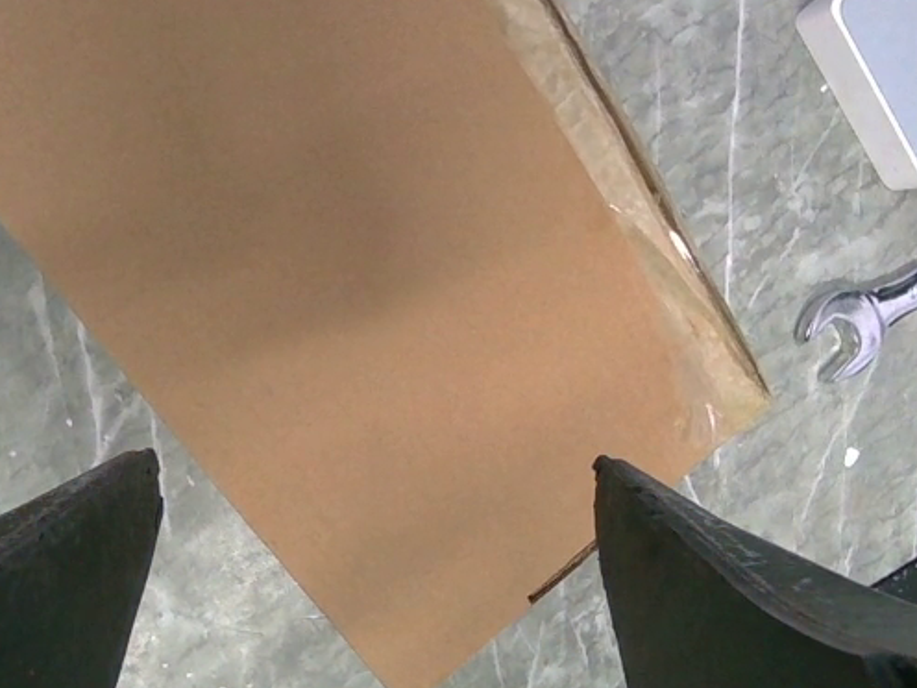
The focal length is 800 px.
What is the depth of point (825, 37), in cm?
35.7
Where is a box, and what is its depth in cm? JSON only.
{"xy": [237, 111], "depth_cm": 24.2}
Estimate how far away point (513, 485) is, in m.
0.282
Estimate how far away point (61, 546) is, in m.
0.106
